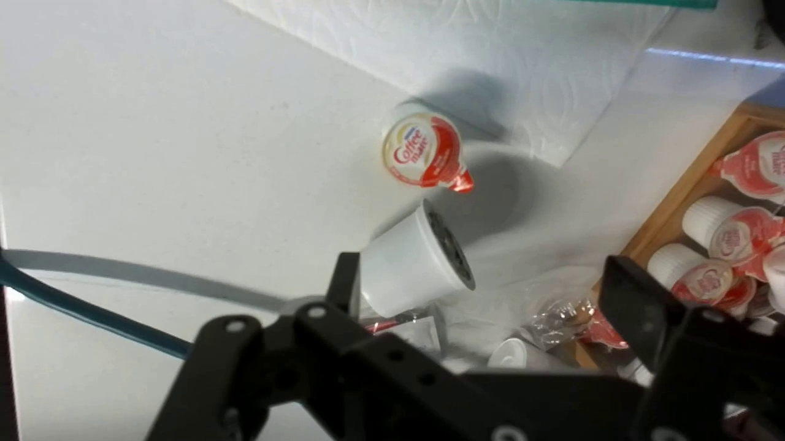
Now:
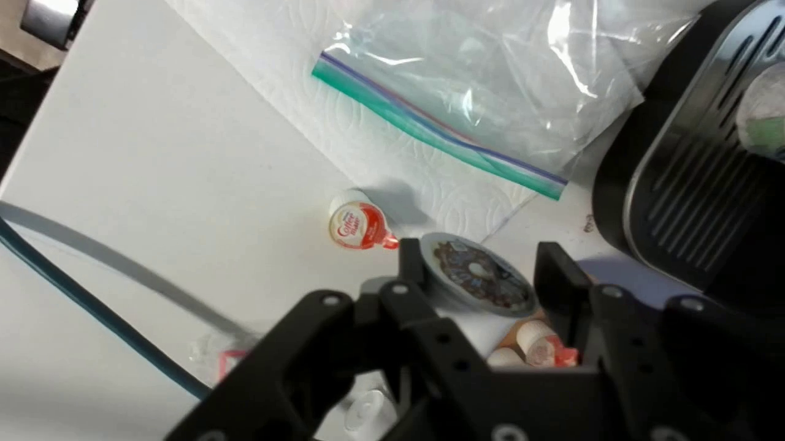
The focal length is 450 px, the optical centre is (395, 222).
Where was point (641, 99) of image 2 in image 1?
out of view
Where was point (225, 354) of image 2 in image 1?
hidden
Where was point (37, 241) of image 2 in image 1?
[66, 282]
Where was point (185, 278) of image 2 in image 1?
[243, 275]
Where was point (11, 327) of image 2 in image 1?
[91, 377]
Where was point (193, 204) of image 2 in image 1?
[214, 185]
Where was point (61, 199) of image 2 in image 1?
[68, 228]
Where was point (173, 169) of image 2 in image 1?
[172, 149]
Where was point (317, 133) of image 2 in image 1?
[329, 36]
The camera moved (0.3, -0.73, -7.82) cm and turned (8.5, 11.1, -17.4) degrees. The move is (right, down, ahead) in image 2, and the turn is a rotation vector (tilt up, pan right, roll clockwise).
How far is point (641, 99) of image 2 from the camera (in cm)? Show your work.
Same point in image 1: out of view, so can't triangulate
Depth ≈ 30.9 cm
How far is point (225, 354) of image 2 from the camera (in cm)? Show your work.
Same point in image 1: hidden, so can't triangulate
Depth ≈ 30.7 cm
